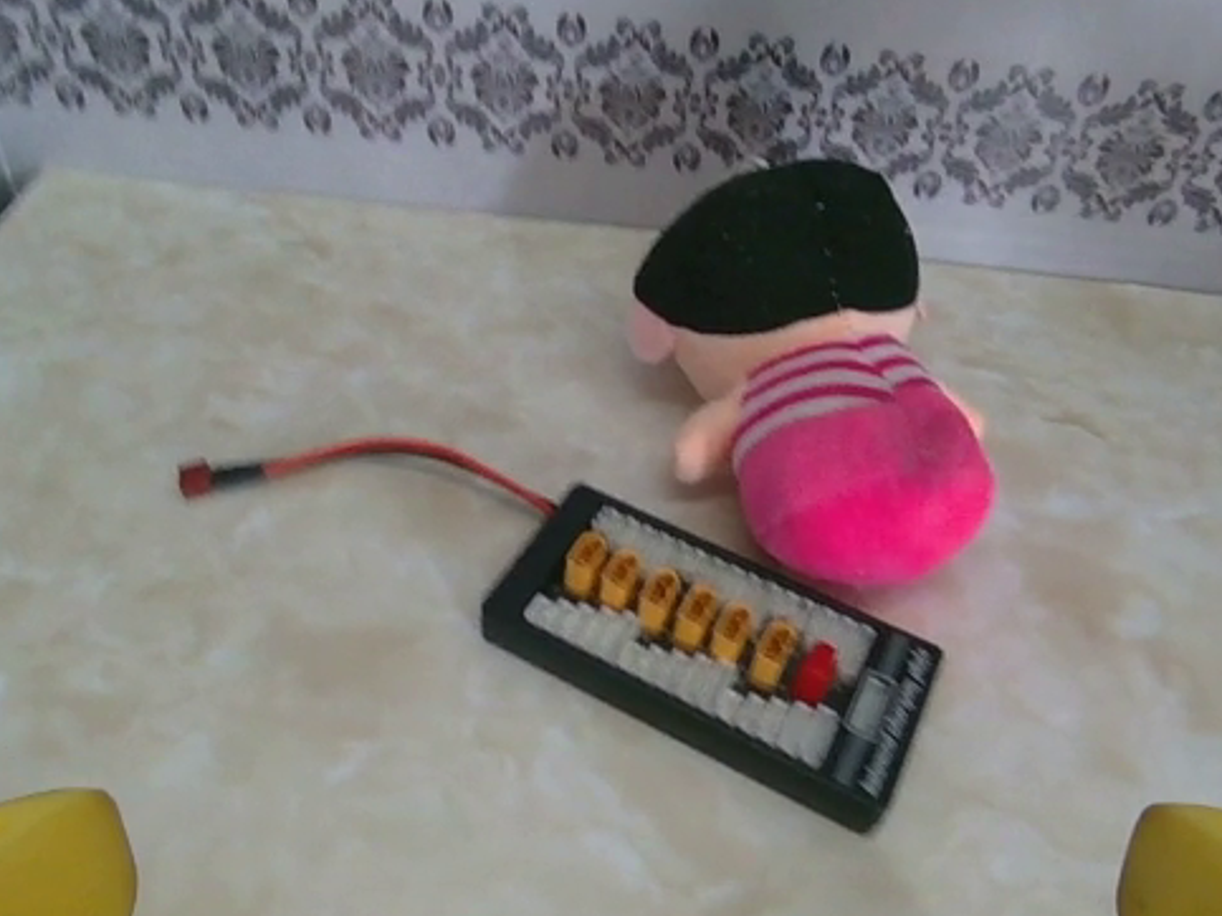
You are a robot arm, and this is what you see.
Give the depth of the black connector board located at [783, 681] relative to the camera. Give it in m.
0.323 meters.
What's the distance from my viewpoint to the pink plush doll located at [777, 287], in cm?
37.4 centimeters.
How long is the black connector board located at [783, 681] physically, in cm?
14.1 centimeters.
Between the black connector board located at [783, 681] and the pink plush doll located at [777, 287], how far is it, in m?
0.147 meters.
